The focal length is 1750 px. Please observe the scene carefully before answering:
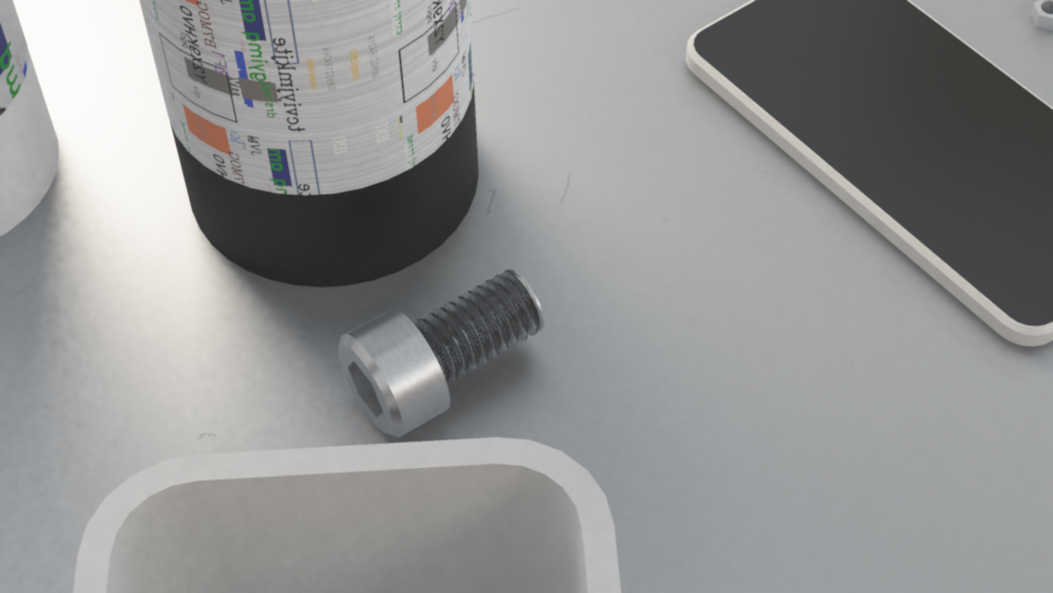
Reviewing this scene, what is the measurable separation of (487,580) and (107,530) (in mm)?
91

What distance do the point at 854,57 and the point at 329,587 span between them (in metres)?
0.253

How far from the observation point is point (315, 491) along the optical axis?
0.366 metres

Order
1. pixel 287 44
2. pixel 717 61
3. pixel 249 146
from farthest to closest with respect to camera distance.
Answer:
1. pixel 717 61
2. pixel 249 146
3. pixel 287 44

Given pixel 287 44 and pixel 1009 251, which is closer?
pixel 287 44

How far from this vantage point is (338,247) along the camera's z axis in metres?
0.490

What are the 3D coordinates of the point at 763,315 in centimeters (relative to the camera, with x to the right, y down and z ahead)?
(6.7, 0.5, 49.5)

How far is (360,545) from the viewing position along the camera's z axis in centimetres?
38.4

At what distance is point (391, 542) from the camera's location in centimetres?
38.4

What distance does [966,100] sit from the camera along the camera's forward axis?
535 millimetres

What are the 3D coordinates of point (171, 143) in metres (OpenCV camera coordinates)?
(-0.109, -0.047, 0.539)

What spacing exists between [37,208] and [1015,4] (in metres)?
0.319

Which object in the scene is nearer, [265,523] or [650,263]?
[265,523]

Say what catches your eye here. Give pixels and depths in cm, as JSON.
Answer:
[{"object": "bolt", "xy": [434, 350], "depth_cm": 46.0}]

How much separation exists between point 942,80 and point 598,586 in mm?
259

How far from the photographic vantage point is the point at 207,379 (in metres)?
0.483

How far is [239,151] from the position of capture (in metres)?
0.463

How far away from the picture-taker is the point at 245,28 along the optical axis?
1.395 feet
